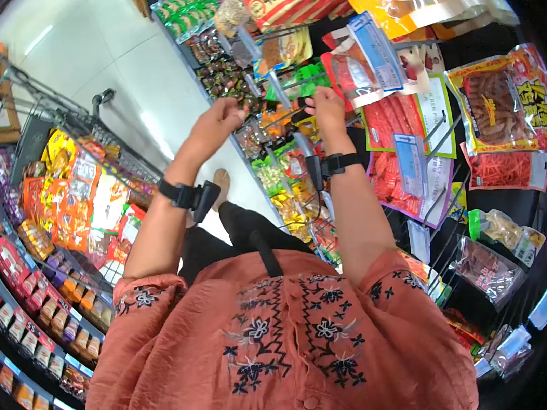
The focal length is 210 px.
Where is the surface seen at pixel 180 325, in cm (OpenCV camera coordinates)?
(-10.0, 13.6, 19.0)

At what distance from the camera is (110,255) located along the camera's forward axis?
565mm

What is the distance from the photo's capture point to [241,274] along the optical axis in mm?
365

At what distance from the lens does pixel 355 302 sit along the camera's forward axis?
0.216 m

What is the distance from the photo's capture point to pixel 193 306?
23.0 cm

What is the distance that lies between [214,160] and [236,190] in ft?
0.710

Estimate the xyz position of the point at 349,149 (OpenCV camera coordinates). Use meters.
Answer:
(0.139, -0.100, 0.353)

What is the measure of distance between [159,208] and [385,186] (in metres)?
0.480

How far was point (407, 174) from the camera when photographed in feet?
0.747

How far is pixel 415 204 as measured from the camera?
0.387m

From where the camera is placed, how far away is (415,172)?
0.212 m

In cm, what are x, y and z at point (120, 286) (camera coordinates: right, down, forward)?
(-21.6, 11.9, 22.5)

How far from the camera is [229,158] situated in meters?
1.162

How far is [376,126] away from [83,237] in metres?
0.972

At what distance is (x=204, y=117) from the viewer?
319 millimetres

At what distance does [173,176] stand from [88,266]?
23.93 inches

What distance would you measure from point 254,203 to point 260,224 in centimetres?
43.3

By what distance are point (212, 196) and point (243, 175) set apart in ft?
2.792
